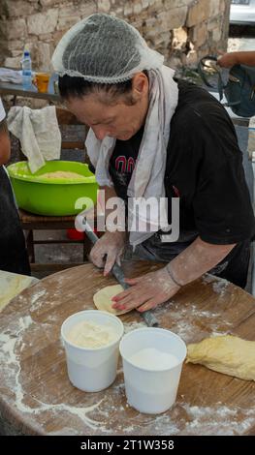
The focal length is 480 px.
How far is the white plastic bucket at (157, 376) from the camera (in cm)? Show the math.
Edge pixels: (152, 327), (152, 414)
Actual size ≈ 21.2 cm
Size in the image = 414 − 327 = 87 px
Distance from the camera = focal length × actual size ÷ size in the image = 480 × 21.2 ÷ 87 = 117.0 cm
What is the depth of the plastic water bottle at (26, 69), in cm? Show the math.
Edge pixels: (25, 49), (27, 88)
Actual size ≈ 35.5 cm
Size in the image = √((27 − 25)² + (88 − 49)²) = 39 px
Distance from the camera = focal length × actual size ÷ size in the image = 480 × 35.5 ÷ 39 = 436.9 cm
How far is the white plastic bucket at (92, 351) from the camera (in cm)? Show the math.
Edge pixels: (92, 309), (92, 392)
Actual size ≈ 21.1 cm
Size in the image = 392 − 309 = 83 px
Distance from the camera = focal length × actual size ÷ size in the image = 480 × 21.1 ÷ 83 = 122.0 cm
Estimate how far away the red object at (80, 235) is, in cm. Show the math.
Edge pixels: (66, 232), (98, 235)
Actual size ≈ 25.7 cm
Size in the image = √((98 − 66)² + (235 − 232)²) = 32 px
Distance from the camera = focal length × actual size ÷ size in the image = 480 × 25.7 ÷ 32 = 385.5 cm
